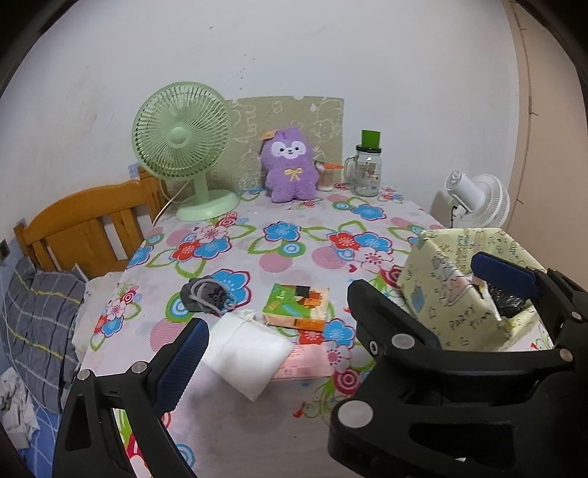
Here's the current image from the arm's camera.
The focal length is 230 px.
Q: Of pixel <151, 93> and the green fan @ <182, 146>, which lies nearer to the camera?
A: the green fan @ <182, 146>
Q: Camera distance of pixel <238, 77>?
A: 0.468 m
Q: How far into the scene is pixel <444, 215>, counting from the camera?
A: 0.867 m
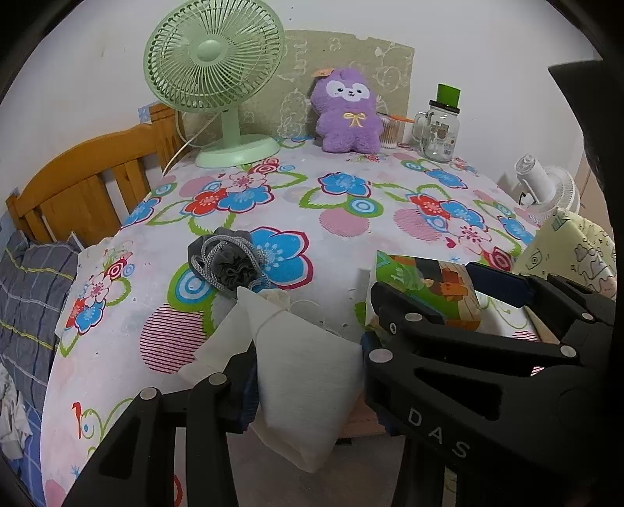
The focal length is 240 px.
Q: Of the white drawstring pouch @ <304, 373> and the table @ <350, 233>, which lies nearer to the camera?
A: the white drawstring pouch
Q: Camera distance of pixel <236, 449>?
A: 0.101 m
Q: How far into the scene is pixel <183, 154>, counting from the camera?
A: 0.465 m
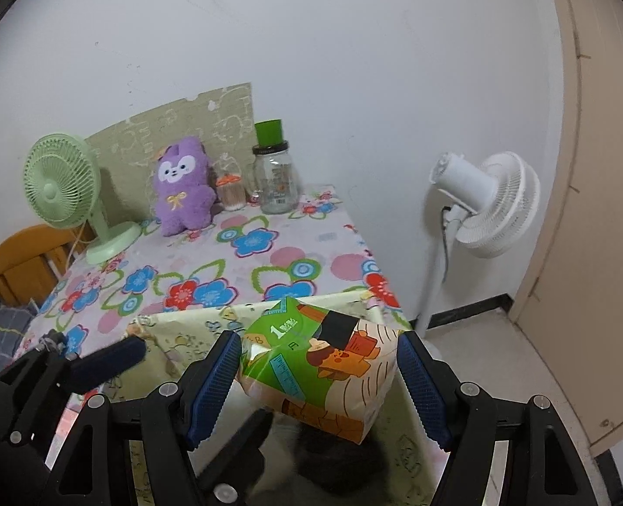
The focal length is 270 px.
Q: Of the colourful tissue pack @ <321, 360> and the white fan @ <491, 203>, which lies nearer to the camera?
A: the colourful tissue pack
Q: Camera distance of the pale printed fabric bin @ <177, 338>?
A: 0.189 m
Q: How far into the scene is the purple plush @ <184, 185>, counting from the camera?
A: 0.502 m
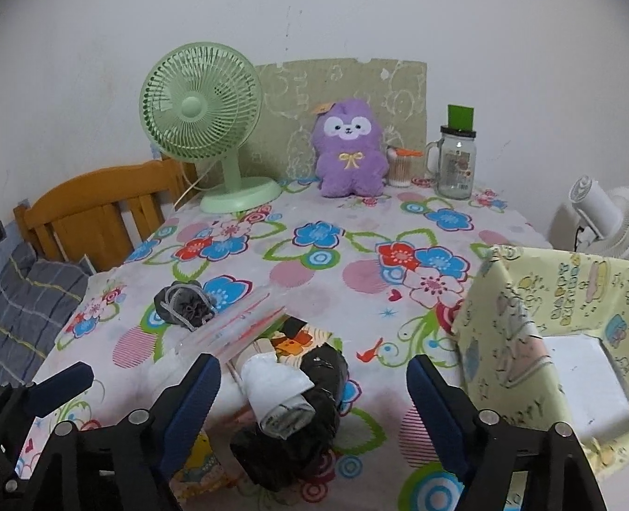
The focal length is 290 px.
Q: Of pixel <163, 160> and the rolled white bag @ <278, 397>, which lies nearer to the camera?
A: the rolled white bag @ <278, 397>
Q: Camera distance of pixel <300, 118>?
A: 0.595 m
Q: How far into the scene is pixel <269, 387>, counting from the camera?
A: 0.136 m
